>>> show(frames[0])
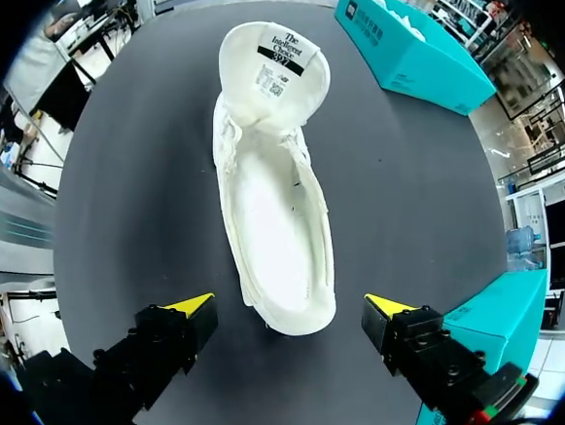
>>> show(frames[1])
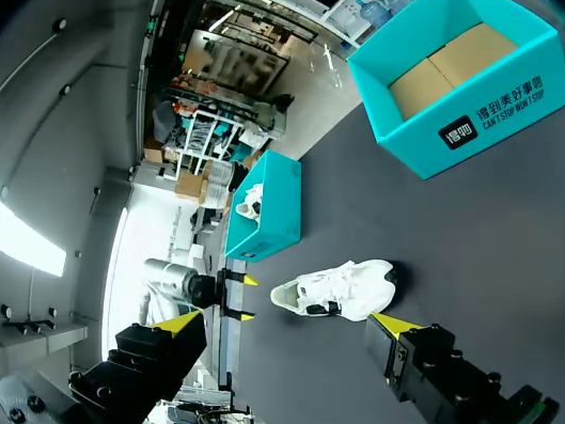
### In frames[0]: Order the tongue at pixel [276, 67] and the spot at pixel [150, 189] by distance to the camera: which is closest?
the tongue at pixel [276, 67]

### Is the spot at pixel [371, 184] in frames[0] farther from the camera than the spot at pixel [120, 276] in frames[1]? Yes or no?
no

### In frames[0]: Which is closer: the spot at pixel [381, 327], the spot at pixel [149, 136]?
the spot at pixel [381, 327]

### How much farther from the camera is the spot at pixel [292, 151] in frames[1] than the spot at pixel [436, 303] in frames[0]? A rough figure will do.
275 centimeters

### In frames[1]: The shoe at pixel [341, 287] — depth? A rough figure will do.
37 centimeters

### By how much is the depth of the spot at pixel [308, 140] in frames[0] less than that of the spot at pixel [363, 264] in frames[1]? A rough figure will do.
9 centimeters

